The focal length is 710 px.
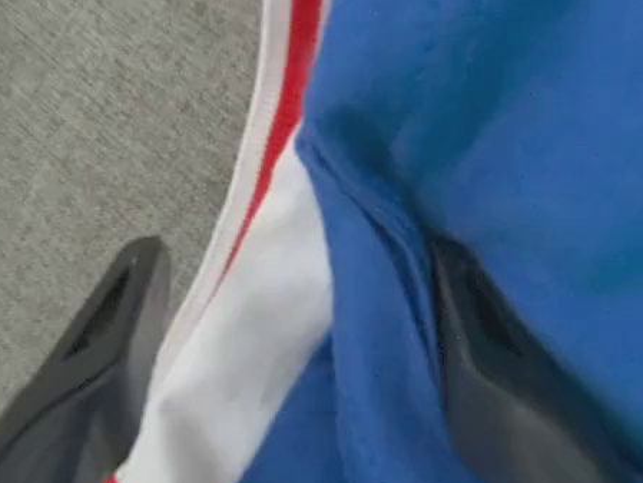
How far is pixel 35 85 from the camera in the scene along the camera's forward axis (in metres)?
0.132

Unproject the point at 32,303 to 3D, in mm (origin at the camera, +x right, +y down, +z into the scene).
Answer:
(-55, 12, 135)

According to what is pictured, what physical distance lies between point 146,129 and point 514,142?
6.6 cm

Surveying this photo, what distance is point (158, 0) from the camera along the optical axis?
0.125m

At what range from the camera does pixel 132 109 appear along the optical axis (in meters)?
0.126

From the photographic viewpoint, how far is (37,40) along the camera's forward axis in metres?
0.131

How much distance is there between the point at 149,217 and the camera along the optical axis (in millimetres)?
126

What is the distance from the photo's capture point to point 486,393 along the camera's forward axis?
0.268 ft

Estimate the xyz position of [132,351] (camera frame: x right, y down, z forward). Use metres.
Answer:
(-0.023, 0.013, 0.086)

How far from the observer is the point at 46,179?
0.132 m

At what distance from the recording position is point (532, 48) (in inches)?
3.49

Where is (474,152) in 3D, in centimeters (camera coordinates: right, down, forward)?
(2.0, -1.2, 9.4)

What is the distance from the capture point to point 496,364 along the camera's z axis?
0.274 feet
